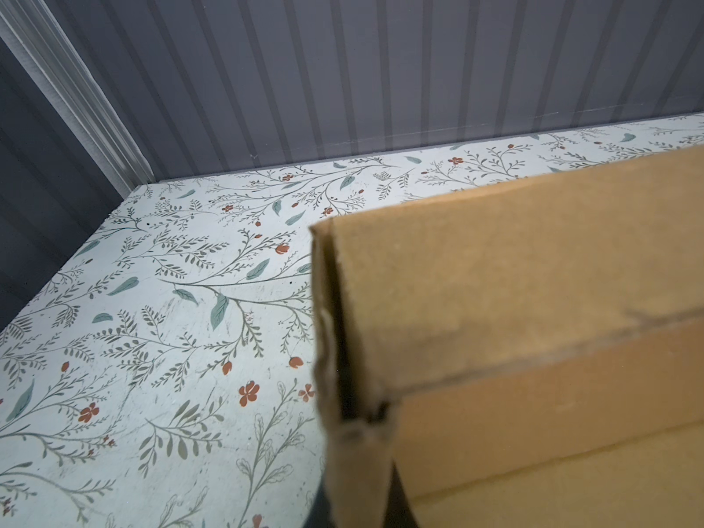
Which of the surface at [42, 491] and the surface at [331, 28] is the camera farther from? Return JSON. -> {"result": "surface at [331, 28]"}
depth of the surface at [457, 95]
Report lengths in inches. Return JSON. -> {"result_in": 16.9}
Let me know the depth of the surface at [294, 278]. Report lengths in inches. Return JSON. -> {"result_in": 11.7}
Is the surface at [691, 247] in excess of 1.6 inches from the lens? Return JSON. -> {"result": true}
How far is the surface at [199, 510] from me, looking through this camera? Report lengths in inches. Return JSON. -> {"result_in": 7.1}
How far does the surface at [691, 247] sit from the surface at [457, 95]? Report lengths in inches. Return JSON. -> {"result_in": 17.6}
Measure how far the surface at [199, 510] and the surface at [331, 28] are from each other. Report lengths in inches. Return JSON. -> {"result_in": 18.6}
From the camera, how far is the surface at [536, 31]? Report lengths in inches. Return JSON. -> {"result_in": 14.7}
